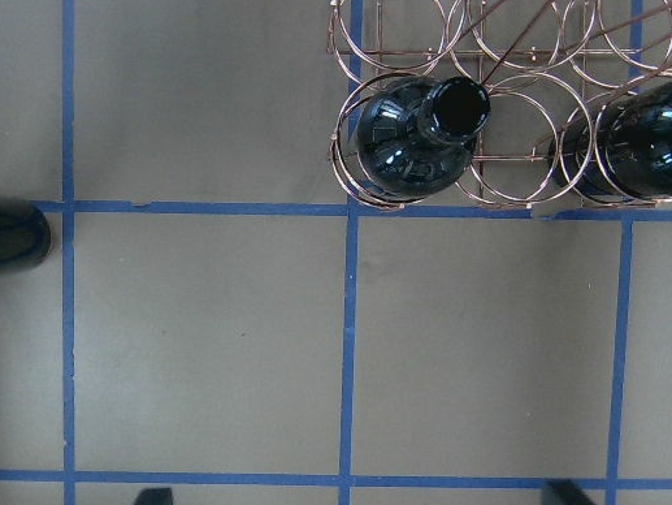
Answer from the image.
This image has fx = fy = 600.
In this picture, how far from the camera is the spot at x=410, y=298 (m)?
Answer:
0.526 m
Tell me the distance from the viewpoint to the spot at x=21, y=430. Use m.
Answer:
0.517 m
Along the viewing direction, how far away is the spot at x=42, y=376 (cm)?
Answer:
51.6 cm
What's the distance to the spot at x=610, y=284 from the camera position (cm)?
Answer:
53.2 cm
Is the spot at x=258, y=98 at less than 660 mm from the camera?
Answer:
yes
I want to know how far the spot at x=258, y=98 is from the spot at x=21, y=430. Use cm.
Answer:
35.8 cm
